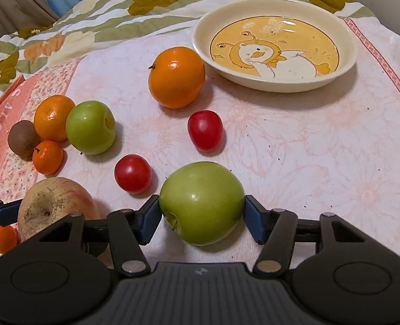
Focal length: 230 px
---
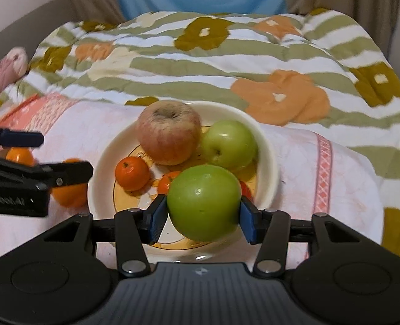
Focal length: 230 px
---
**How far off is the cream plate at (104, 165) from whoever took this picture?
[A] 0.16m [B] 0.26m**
B

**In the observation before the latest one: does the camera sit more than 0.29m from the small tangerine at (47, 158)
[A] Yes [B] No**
B

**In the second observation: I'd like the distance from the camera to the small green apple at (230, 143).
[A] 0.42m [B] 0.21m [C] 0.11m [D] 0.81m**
B

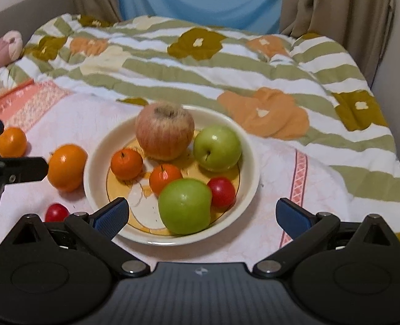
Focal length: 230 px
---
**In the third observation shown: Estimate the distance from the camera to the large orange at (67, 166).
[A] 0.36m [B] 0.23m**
B

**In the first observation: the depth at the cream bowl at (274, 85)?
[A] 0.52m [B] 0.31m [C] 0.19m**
C

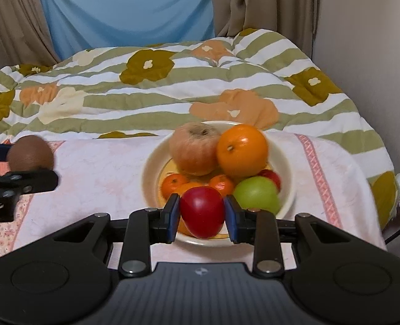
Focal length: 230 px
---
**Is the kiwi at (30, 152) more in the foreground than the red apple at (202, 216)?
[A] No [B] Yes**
A

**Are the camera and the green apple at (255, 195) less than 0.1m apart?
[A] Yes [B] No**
B

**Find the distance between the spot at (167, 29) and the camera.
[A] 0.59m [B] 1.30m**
B

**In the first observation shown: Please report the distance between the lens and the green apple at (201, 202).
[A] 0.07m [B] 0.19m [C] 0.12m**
C

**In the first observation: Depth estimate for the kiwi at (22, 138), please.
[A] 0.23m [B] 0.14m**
A

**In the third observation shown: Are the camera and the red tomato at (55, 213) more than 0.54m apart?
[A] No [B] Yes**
A

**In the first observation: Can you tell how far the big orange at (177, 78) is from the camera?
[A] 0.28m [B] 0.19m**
B

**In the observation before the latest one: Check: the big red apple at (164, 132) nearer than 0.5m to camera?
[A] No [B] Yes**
B

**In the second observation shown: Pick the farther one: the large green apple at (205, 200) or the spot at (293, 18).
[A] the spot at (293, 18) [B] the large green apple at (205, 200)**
A

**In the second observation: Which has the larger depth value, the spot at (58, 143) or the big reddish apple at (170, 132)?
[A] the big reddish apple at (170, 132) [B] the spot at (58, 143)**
B

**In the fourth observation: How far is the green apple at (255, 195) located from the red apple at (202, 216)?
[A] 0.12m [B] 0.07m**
A

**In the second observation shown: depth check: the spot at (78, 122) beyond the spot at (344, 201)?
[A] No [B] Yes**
B

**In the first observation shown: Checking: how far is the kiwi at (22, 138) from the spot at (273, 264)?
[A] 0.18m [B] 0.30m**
B

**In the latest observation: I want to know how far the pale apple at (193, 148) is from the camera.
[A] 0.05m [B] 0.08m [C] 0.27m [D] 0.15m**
C

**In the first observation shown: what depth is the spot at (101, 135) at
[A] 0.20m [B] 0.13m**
A

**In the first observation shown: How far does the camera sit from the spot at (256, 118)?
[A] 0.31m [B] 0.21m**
B

